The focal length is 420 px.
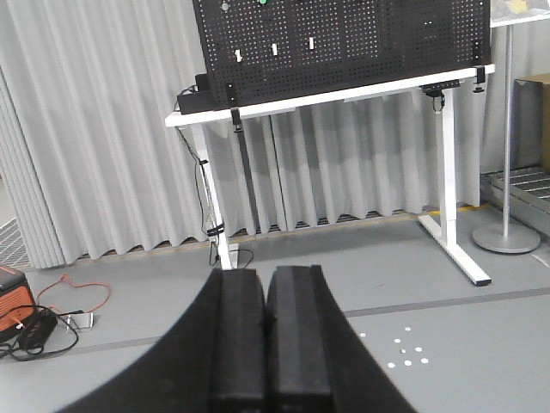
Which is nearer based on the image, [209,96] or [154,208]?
[209,96]

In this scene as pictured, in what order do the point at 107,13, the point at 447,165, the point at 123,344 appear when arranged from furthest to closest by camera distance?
the point at 107,13, the point at 447,165, the point at 123,344

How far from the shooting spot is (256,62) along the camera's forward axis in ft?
4.82

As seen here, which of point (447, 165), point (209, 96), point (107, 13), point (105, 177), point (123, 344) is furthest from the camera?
point (105, 177)

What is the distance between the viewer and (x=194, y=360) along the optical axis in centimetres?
7.8

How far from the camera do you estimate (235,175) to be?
2.32 meters

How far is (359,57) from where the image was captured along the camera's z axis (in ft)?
4.83

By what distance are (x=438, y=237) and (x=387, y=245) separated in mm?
242

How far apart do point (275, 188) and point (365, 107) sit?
64.3cm

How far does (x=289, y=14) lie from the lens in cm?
142.4

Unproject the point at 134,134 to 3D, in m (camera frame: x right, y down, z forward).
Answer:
(-0.705, -0.290, 2.296)

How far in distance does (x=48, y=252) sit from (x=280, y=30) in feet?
6.13

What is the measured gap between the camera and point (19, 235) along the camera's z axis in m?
2.55

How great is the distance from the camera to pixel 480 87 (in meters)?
1.49

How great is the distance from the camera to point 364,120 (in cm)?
224.4

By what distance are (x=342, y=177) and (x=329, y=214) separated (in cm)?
21.9

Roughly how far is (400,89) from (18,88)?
1850mm

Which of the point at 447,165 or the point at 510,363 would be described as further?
the point at 447,165

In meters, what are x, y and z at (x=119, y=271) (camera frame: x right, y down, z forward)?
(-0.789, 0.450, 2.302)

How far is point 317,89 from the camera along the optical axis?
150.2 centimetres

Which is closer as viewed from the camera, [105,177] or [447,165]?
[447,165]

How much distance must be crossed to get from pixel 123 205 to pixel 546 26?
2.47 metres

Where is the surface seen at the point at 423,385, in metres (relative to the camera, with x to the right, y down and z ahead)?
(0.472, 0.586, 1.270)
